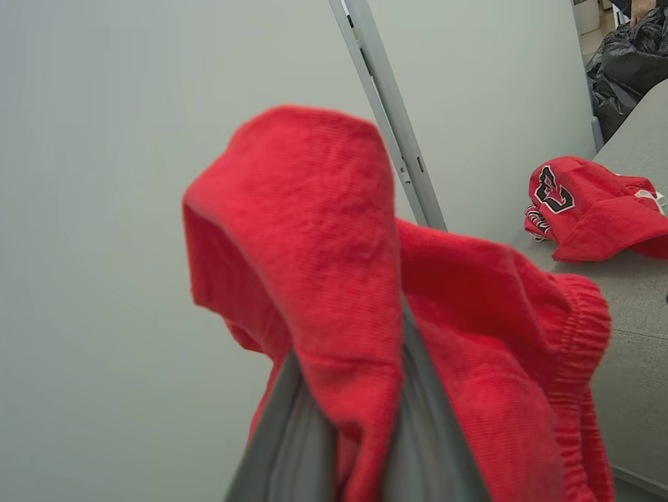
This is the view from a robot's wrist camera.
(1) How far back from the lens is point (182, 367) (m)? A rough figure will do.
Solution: Depth: 0.52 m.
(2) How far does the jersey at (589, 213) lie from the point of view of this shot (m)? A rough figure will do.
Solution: Roughly 0.44 m from the viewpoint.
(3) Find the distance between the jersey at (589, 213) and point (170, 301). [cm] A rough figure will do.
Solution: Roughly 55 cm.
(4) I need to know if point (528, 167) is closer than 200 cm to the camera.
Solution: yes
